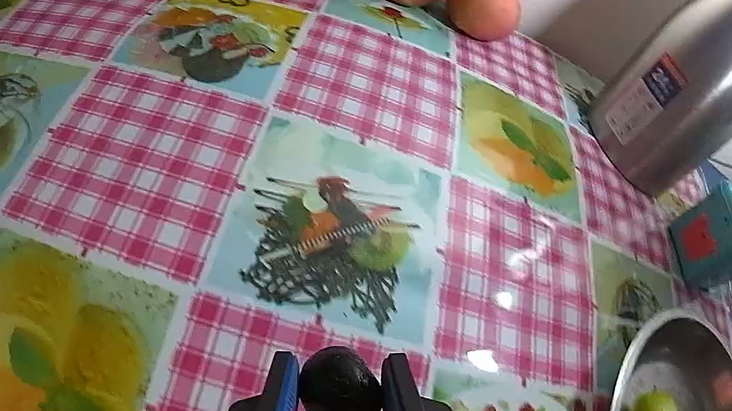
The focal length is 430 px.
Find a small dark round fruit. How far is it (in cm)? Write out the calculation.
Location: (341, 394)
Endpoints: (304, 409), (370, 372)
Span in the image = √((370 - 304)² + (409 - 372)²) = 76 px
Actual span ≈ 2.1 cm
Distance from the camera = focal length · actual span / span in the image = 430 · 2.1 / 76 = 11.9 cm
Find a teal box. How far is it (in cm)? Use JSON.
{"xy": [702, 242], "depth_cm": 28.0}
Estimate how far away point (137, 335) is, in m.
0.178
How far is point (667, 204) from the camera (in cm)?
34.5
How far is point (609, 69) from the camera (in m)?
0.396
